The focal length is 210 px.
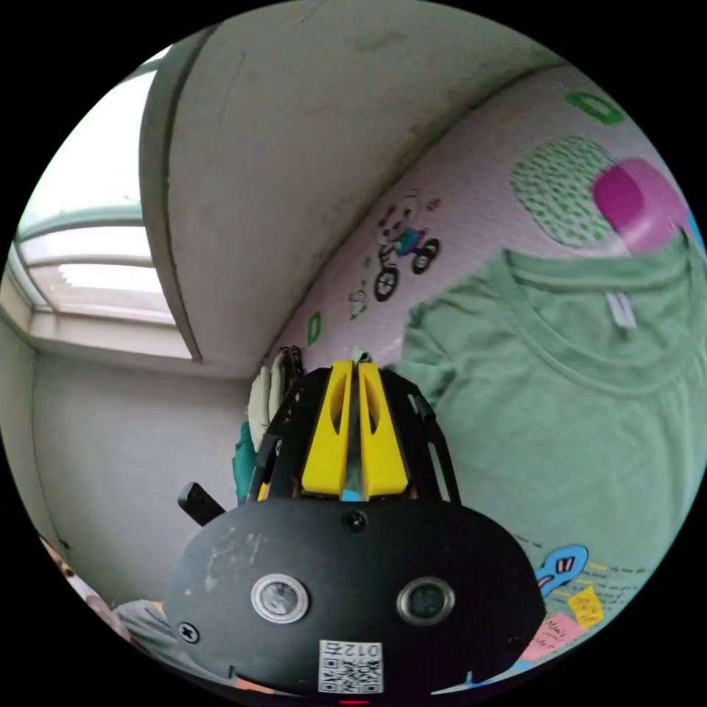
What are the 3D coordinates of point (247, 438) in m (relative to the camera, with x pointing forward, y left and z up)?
(0.837, 0.487, -0.354)

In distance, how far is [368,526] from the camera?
0.138 feet

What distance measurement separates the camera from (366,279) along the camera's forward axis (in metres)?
0.373

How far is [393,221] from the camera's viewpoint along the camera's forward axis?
0.317 metres

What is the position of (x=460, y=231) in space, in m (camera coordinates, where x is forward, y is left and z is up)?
(0.205, -0.129, 0.157)

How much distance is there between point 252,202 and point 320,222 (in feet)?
0.539

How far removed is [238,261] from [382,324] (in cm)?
47.0

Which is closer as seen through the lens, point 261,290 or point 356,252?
point 356,252

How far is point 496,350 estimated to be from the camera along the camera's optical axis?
0.165 metres

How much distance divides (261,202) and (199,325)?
0.715 m

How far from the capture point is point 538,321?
0.431ft

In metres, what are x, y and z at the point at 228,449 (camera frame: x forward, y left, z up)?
(1.737, 1.255, -0.883)

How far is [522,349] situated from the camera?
14.3 centimetres

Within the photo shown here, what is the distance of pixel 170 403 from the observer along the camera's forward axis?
1.465 m

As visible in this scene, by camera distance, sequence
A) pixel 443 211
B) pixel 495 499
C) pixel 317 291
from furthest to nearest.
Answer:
pixel 317 291
pixel 443 211
pixel 495 499

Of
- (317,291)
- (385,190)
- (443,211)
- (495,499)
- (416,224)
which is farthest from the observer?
(317,291)

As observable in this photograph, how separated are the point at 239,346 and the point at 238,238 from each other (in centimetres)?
81.5

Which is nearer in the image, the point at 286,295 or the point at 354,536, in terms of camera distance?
the point at 354,536

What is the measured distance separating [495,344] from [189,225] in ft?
2.051

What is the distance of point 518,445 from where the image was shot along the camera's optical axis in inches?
5.29

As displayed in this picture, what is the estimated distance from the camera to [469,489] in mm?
163

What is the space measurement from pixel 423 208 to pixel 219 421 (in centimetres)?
221.8
